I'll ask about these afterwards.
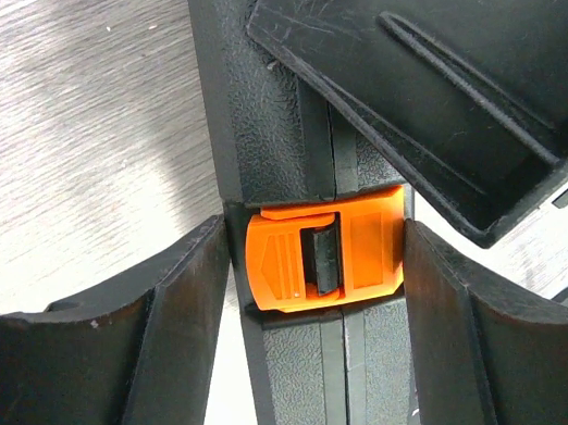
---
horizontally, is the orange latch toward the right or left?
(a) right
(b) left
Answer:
a
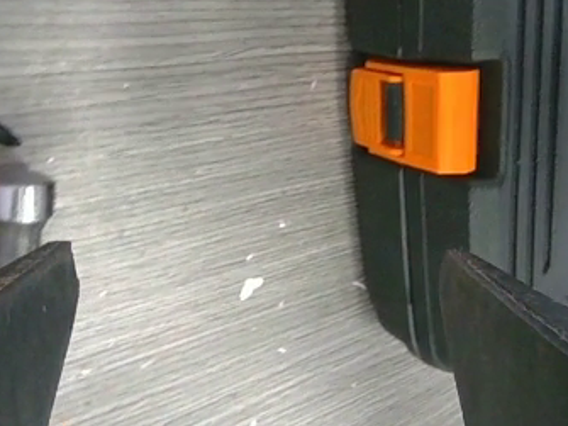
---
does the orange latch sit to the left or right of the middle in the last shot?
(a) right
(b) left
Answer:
a
